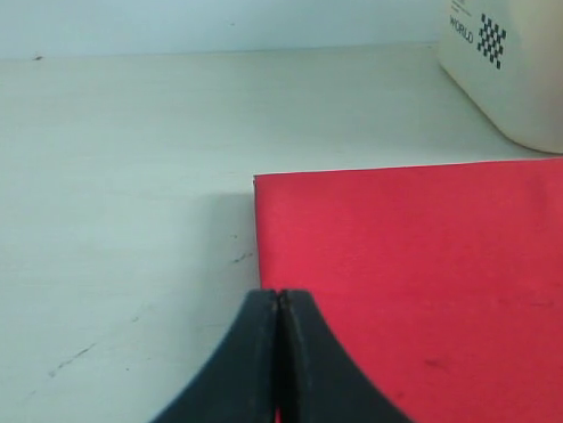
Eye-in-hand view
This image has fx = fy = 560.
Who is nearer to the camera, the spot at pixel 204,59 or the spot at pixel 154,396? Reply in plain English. From the camera's viewpoint, the closer of the spot at pixel 204,59 and the spot at pixel 154,396 is the spot at pixel 154,396.
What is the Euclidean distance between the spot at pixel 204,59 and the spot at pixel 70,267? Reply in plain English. Taking depth into account, the spot at pixel 204,59 and the spot at pixel 70,267 are 33.7 centimetres apart.
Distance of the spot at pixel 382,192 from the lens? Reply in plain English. The spot at pixel 382,192 sits 41.3 centimetres from the camera.
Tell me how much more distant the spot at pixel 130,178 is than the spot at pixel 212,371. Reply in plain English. Taking the spot at pixel 212,371 as the reference, the spot at pixel 130,178 is farther away by 36.9 centimetres.
